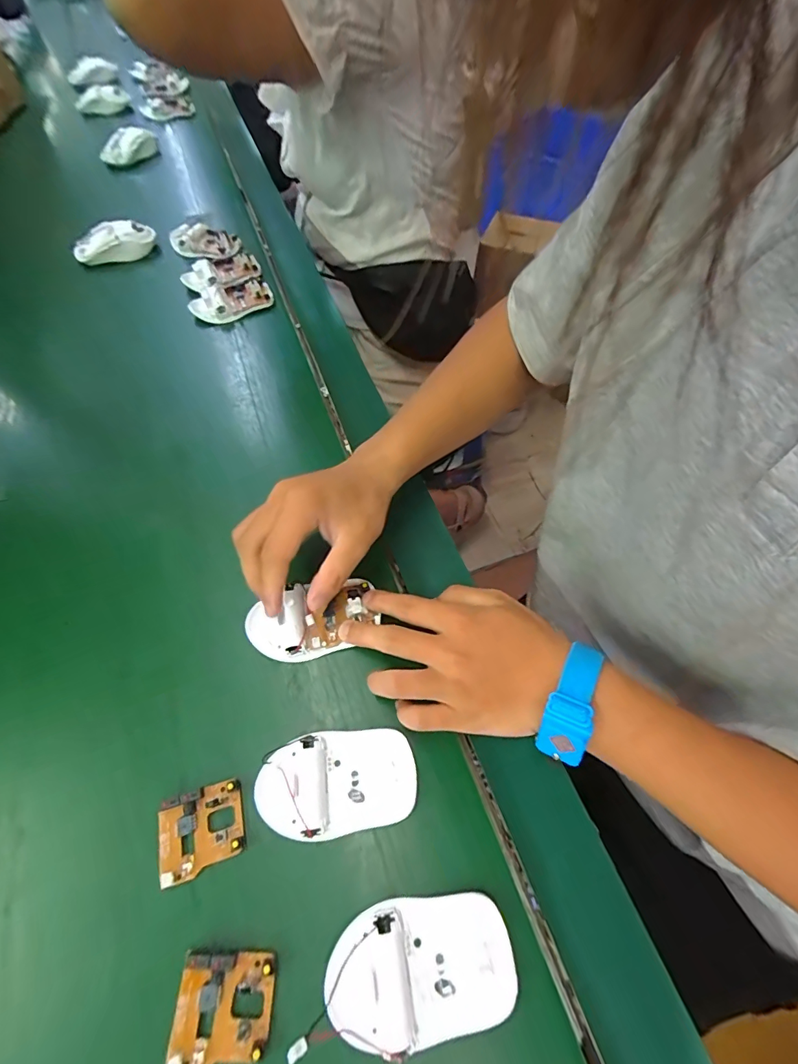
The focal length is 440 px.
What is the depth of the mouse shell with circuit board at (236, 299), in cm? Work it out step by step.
Opposite edges: (190, 313), (272, 292)
True span ≈ 10.3 cm
Span in the image = √((272 - 190)² + (313 - 292)²) = 85 px
Depth = focal length × true span / span in the image = 440 × 10.3 / 85 = 53.3 cm
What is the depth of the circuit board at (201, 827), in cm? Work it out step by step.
Opposite edges: (237, 780), (161, 889)
True span ≈ 8.1 cm
Span in the image = √((237 - 161)² + (889 - 780)²) = 133 px
Depth = focal length × true span / span in the image = 440 × 8.1 / 133 = 26.8 cm
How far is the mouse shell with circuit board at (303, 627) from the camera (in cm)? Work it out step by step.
Opposite edges: (244, 622), (373, 589)
True span ≈ 9.9 cm
Span in the image = √((373 - 244)² + (622 - 589)²) = 133 px
Depth = focal length × true span / span in the image = 440 × 9.9 / 133 = 32.8 cm
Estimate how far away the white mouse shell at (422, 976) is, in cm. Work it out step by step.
Opposite edges: (323, 982), (519, 982)
True span ≈ 10.3 cm
Span in the image = 519 - 323 = 196 px
Depth = focal length × true span / span in the image = 440 × 10.3 / 196 = 23.1 cm
